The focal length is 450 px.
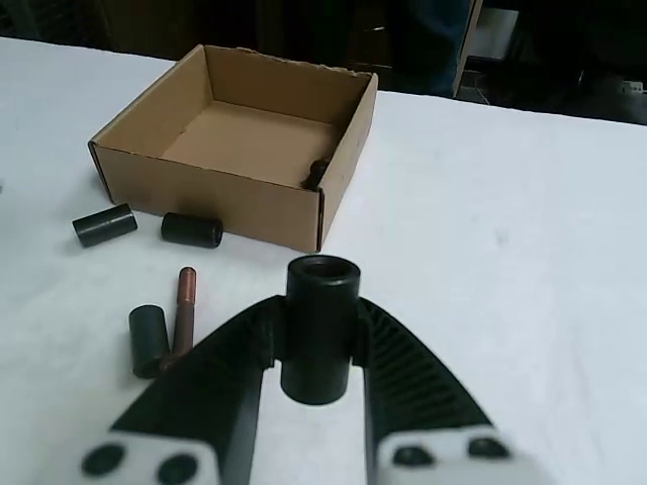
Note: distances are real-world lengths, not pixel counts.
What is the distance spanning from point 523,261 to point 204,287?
21.6cm

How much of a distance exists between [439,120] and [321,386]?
0.368 metres

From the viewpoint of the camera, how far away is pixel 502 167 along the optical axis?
1.305 feet

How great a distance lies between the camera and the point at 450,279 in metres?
0.304

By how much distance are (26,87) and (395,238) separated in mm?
378

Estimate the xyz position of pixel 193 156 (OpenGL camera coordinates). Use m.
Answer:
(-0.116, 0.073, -0.384)

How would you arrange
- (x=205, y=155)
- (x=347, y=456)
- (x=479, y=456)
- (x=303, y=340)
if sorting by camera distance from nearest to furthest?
(x=479, y=456), (x=303, y=340), (x=347, y=456), (x=205, y=155)

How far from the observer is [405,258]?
315 millimetres

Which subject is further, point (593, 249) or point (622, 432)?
point (593, 249)

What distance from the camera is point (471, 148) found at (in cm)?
41.6

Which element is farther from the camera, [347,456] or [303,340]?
[347,456]

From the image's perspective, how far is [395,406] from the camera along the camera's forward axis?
0.303 feet

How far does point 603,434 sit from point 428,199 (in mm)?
193

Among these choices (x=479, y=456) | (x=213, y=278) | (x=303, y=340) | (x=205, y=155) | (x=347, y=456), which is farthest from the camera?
(x=205, y=155)

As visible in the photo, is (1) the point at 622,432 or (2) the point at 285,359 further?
(1) the point at 622,432

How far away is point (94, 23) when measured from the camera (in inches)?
44.37

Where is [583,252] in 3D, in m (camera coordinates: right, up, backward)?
(0.182, -0.007, -0.330)

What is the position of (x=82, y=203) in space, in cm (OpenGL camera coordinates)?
(-17.8, 2.8, -32.8)

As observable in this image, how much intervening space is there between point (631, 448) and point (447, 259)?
146 millimetres

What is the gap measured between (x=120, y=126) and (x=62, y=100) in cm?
14.2

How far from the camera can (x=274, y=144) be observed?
40.2 centimetres

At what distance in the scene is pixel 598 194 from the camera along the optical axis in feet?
1.246

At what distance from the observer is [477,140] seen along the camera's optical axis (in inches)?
16.74
